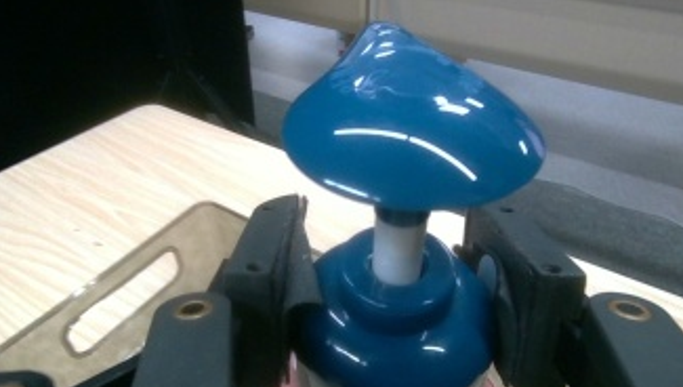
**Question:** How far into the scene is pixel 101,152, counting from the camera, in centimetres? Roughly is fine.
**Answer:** About 51 cm

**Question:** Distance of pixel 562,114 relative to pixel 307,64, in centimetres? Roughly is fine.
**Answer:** About 119 cm

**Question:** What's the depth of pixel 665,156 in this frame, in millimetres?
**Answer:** About 1697 mm

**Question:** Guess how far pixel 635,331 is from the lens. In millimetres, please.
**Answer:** About 62 mm

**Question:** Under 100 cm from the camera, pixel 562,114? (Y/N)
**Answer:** N

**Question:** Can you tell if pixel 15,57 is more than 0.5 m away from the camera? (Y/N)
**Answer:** Y

